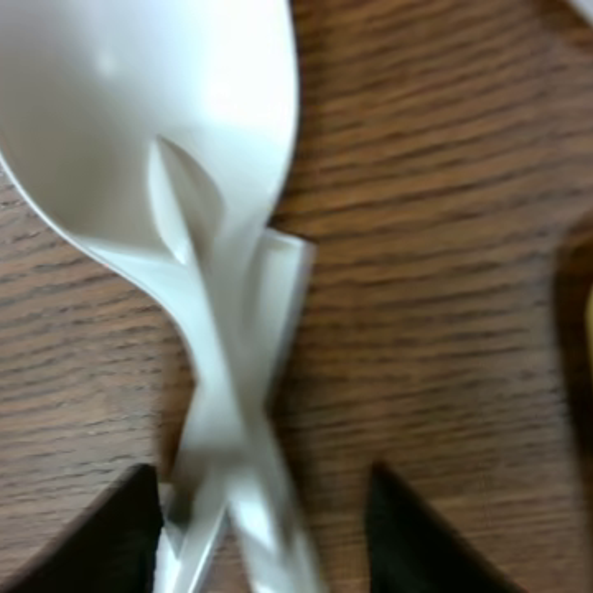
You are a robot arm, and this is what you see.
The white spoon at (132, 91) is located 6.9 centimeters from the end effector's fingertips.
